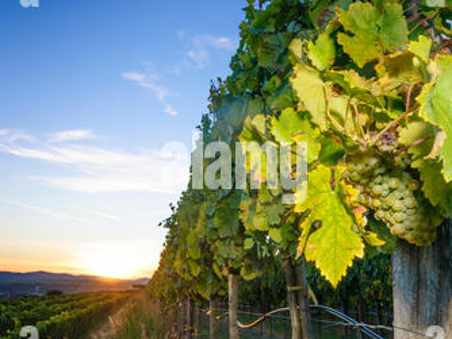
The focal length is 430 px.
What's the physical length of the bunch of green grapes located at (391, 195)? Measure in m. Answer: Roughly 0.146 metres at its longest.
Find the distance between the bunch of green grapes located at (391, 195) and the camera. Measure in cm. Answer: It's about 54.5 centimetres away.
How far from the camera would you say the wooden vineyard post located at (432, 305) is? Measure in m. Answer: 0.594 metres from the camera.
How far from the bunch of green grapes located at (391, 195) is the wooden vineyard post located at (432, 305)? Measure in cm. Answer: roughly 17.8 centimetres
